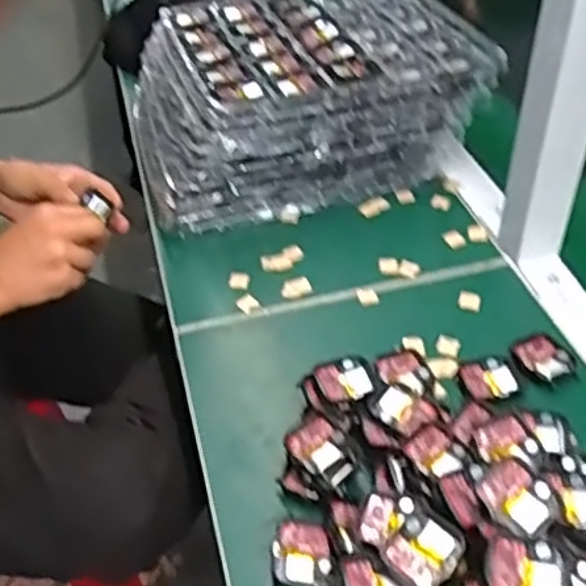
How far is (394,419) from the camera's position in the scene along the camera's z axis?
51.9 cm

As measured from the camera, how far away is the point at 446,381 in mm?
568

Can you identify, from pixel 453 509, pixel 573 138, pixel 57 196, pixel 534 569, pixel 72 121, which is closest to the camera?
pixel 534 569

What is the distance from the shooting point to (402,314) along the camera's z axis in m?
0.641

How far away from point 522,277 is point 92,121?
1729 mm

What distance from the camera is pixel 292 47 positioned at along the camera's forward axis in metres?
0.756

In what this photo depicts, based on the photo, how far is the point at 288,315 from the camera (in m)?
0.640

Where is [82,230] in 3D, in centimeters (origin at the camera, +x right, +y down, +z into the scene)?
(-20.0, -5.9, 70.9)

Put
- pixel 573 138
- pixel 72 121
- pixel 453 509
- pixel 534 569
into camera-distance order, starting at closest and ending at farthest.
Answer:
1. pixel 534 569
2. pixel 453 509
3. pixel 573 138
4. pixel 72 121

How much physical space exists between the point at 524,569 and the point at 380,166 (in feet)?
1.389

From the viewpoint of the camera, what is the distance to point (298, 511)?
49.2 centimetres

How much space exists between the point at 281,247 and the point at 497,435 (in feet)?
0.947

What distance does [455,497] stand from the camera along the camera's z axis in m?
0.456

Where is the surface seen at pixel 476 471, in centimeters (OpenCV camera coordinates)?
(11.0, 10.7, 45.9)

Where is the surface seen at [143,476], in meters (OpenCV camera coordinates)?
(-0.114, 0.140, 0.579)

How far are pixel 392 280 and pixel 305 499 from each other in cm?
23.5

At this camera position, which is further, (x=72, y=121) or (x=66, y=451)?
(x=72, y=121)

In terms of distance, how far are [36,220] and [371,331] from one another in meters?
0.318

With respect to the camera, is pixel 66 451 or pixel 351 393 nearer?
pixel 351 393

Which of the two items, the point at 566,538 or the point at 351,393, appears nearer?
the point at 566,538

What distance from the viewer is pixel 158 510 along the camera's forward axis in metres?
0.588

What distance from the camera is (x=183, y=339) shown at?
0.623 metres

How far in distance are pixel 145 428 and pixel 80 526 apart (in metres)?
0.089
